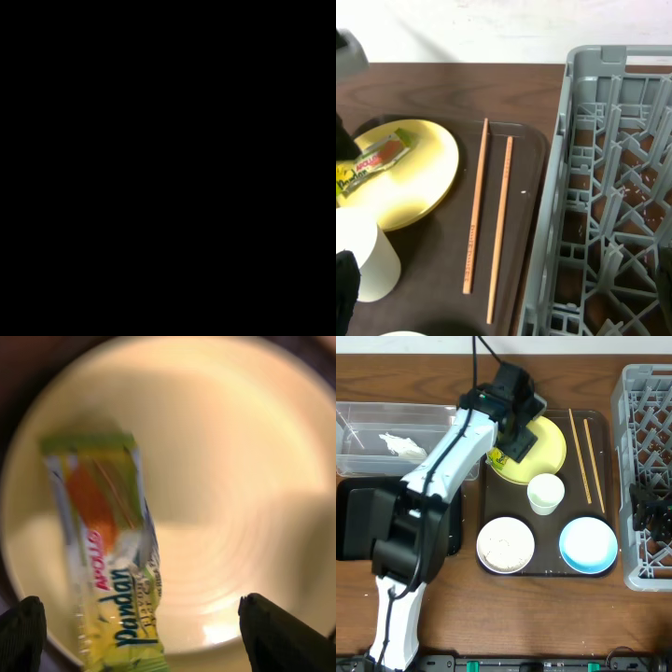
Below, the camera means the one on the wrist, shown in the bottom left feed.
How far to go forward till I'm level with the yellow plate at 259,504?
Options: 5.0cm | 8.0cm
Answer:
8.0cm
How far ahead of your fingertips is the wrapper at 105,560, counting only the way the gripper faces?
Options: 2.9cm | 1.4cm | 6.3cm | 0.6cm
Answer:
6.3cm
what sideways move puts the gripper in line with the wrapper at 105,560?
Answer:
left 1.8cm
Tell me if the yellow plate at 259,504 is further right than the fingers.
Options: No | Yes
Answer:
Yes
